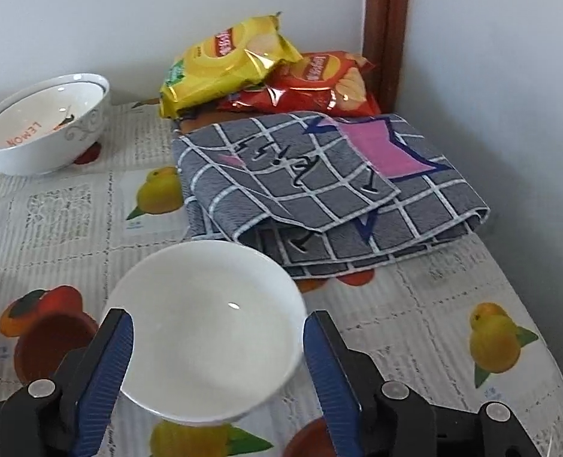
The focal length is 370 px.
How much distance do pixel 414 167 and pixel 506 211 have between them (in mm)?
195

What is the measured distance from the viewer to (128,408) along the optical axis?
214mm

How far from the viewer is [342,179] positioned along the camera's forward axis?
343 mm

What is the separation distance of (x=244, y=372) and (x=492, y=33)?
470 mm

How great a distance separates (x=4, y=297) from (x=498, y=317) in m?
0.437

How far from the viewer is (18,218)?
32.3cm

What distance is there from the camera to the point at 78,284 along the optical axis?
27.9 cm

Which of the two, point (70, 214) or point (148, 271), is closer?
point (148, 271)

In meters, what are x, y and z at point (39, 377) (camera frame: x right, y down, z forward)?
(-0.165, 0.107, 0.203)

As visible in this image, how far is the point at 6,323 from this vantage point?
0.796 feet

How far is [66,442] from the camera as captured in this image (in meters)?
0.057

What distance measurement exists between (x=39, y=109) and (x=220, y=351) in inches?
17.29

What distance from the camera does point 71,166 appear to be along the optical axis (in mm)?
393

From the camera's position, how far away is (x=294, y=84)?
423 mm

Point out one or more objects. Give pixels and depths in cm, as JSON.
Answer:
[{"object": "red crisp packet", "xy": [324, 78], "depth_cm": 41.7}, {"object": "white bowl", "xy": [212, 325], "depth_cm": 24.6}, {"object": "folded grey checked cloth", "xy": [319, 186], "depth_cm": 33.5}, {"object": "yellow crisp packet", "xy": [229, 61], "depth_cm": 40.0}]

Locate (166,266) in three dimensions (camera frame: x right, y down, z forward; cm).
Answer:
(-7.6, 2.6, 23.7)

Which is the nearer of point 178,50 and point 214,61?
point 214,61

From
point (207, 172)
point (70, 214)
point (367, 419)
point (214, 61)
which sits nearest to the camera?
point (367, 419)
